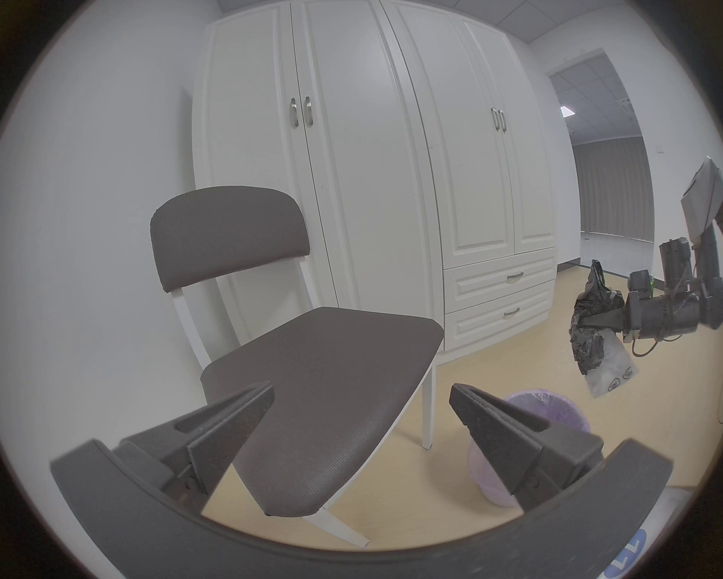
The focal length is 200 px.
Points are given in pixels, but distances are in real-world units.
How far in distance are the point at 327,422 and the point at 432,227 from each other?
2.135ft

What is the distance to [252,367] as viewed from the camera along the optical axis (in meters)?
0.31

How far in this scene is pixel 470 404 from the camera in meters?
0.07

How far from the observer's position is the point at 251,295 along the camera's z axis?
0.60m

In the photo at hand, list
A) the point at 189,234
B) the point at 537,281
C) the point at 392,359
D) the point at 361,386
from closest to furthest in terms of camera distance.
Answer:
1. the point at 361,386
2. the point at 392,359
3. the point at 189,234
4. the point at 537,281

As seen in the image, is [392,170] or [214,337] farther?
[214,337]

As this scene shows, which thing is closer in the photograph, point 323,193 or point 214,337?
point 323,193

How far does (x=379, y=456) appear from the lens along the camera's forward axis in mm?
483

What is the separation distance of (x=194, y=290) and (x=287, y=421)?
2.668ft

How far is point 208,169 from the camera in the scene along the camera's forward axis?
0.47 metres

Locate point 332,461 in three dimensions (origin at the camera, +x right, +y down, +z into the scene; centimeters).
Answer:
(-2.7, 16.0, 14.4)

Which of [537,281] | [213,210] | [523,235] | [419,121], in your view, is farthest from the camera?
[537,281]

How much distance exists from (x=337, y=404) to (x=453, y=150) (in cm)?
82.4

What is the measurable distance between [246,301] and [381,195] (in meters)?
0.57

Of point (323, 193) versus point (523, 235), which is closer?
point (323, 193)

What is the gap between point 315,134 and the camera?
1.644 ft

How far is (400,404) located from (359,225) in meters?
0.53

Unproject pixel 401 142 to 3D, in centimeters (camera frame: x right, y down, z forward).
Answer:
(13.4, -49.0, 54.6)

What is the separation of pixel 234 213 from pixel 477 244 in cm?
81.0

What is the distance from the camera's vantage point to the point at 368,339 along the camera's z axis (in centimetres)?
34.7

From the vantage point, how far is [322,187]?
1.815ft

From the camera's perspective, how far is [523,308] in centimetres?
81.8

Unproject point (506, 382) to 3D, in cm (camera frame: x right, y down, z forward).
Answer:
(58.3, 36.6, 62.4)
